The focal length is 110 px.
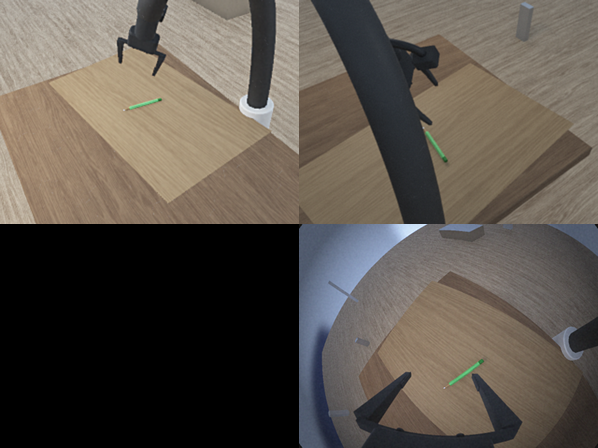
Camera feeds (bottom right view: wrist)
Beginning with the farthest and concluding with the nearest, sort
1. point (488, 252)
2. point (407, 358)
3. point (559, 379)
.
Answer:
point (488, 252)
point (407, 358)
point (559, 379)

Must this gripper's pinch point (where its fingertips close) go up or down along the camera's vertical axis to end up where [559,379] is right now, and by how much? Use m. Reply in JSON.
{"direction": "down", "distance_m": 0.053}

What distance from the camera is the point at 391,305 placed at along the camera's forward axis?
62.64 inches

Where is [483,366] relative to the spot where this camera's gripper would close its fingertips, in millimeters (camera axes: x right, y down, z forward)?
(92, 15, 101)

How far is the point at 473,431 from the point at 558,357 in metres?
0.28

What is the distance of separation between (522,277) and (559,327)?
71.7 centimetres

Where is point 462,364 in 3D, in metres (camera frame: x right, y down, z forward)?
(0.033, 0.069, 0.271)

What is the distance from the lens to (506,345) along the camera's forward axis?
0.819 feet

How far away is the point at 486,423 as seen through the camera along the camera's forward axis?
0.672 feet

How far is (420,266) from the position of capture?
5.573 feet

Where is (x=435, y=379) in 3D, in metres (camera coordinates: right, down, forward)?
(-0.032, 0.111, 0.280)

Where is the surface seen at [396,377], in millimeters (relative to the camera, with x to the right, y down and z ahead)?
(-165, 132, 319)

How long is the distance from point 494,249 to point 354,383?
10.569 ft

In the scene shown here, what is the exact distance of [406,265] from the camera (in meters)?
1.89

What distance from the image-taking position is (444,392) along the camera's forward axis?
0.859 ft

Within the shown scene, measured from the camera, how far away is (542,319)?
85.6 cm

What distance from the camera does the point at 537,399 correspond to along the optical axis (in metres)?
0.18

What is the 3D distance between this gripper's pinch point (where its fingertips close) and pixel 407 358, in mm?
208

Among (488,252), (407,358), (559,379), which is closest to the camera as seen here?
(559,379)

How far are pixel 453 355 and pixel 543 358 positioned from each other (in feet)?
0.76

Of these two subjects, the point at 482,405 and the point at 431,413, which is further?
the point at 431,413

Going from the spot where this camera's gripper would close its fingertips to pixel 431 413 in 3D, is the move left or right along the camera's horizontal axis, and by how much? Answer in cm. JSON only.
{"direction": "left", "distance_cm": 3.4}

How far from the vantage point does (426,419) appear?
0.822 feet

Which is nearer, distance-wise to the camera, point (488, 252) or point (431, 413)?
point (431, 413)

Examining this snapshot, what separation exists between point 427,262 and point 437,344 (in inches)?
75.89

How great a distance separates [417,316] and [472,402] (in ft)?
0.97
